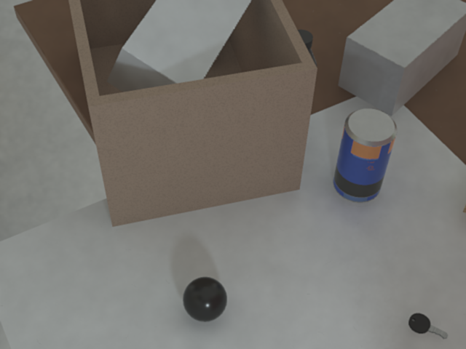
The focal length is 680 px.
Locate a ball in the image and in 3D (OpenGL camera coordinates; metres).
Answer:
(204, 299), at (-0.032, -0.142, -0.779)

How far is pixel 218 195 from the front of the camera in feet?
2.98

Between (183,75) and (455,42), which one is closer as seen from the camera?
(183,75)

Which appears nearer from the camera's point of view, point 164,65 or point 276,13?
point 164,65

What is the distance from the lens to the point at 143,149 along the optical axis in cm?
80.6

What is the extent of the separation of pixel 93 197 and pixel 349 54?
3.439ft

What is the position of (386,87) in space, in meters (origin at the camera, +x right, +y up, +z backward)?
(0.228, 0.129, -1.016)

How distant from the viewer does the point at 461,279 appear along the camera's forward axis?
85.9 centimetres

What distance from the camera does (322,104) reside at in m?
1.06

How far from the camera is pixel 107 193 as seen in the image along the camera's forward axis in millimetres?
849

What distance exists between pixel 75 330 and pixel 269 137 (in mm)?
328

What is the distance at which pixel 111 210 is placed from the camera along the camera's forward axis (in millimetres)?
876

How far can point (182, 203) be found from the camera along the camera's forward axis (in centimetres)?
90.3

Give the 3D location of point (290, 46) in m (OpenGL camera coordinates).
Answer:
(0.069, 0.153, -0.817)

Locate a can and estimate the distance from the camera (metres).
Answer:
(364,155), 0.858 metres

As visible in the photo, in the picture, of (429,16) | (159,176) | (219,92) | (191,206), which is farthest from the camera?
(429,16)

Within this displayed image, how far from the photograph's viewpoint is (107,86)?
1072 millimetres

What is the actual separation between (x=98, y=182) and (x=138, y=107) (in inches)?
47.17

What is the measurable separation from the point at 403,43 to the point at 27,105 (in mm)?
1414
